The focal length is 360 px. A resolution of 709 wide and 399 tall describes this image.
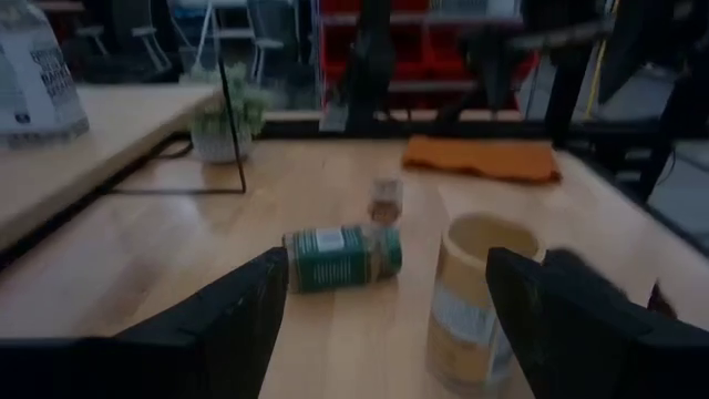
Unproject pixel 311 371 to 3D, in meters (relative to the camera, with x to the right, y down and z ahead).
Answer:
(-0.032, 0.122, 0.258)

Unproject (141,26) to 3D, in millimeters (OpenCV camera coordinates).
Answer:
(-1922, -1576, 3166)

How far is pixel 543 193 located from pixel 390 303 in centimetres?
30.1

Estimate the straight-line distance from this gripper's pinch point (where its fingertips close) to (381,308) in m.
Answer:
0.214

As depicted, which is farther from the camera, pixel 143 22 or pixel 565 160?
pixel 143 22

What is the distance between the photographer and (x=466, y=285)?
0.199m

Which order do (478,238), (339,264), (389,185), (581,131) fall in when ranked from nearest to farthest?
(478,238)
(339,264)
(389,185)
(581,131)

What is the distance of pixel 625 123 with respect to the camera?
0.684 metres

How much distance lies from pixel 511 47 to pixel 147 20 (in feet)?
12.415

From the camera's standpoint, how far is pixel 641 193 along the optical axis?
697 millimetres

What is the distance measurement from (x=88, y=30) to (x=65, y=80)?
394.0 centimetres

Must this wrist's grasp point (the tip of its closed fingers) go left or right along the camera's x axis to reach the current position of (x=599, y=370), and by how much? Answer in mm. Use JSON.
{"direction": "right", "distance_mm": 35}

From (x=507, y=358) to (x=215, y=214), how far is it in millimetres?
364

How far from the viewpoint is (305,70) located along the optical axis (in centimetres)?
297.2

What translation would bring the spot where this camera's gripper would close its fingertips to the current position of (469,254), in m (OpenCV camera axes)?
(0.062, 0.014, 0.122)

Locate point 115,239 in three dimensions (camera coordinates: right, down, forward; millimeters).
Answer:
(-273, 42, 402)

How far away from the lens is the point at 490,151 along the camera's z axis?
59.7 cm

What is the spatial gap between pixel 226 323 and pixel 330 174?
483 mm

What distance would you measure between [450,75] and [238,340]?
79.64 inches

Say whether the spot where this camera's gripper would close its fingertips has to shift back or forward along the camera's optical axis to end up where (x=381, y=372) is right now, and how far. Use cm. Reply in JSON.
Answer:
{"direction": "forward", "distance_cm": 14.7}

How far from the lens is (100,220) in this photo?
1.445 feet

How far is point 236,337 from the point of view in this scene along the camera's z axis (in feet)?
0.235

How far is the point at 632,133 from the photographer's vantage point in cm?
65.0

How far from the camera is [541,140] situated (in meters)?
0.658

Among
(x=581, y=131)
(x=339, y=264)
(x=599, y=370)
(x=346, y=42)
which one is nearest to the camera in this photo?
(x=599, y=370)

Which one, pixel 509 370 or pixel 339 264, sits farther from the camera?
pixel 339 264

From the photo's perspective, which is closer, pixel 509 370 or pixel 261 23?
pixel 509 370
